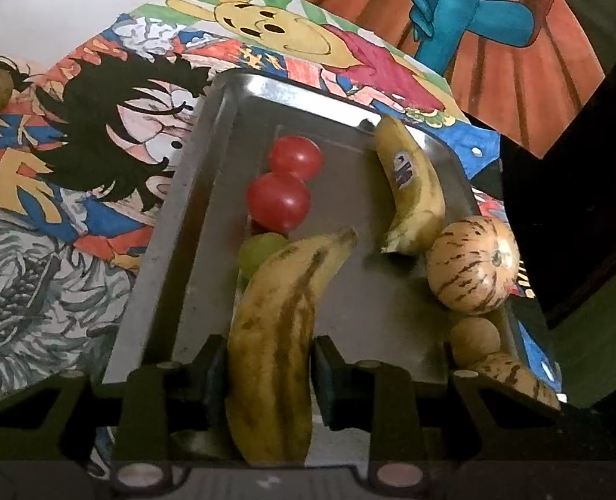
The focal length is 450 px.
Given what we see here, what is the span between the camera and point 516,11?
66.5cm

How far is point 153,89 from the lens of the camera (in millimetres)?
278

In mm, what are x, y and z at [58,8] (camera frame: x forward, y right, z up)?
(309, -221, 219)

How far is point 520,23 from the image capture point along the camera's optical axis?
679mm

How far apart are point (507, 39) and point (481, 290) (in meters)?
0.71

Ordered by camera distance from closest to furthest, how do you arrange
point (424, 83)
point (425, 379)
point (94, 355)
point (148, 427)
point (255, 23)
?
point (148, 427) < point (94, 355) < point (425, 379) < point (255, 23) < point (424, 83)

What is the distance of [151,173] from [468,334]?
0.609ft

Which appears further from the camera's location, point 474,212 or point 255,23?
point 255,23

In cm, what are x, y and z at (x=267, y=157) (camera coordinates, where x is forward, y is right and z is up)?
(27.6, -2.5, 5.9)

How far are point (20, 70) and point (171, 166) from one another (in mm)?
139

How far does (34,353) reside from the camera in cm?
13.5

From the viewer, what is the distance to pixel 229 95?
0.30 metres

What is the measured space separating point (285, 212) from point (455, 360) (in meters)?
0.12

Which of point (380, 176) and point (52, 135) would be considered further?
point (380, 176)

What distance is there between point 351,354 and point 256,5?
1.497ft

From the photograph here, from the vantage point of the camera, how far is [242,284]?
19.8cm

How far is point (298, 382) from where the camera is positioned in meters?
0.13

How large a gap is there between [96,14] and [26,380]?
34.2 centimetres

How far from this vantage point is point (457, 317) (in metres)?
0.24

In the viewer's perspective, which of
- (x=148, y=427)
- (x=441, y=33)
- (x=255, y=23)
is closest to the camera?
(x=148, y=427)

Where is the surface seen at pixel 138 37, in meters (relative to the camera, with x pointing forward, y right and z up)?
(0.324, -0.140, 0.180)

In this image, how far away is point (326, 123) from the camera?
1.098 feet
